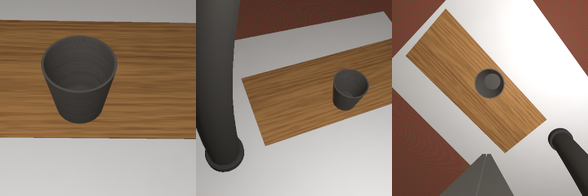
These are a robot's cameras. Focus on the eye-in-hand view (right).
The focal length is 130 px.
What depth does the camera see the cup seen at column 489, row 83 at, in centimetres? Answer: 47.1 cm
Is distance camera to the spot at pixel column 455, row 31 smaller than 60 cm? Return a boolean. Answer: true
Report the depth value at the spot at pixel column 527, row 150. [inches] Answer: 20.2 in
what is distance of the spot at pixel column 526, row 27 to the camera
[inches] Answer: 16.6 in
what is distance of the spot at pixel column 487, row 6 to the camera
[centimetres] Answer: 42.5 cm
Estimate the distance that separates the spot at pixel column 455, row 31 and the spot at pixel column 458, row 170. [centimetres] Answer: 133.0 cm
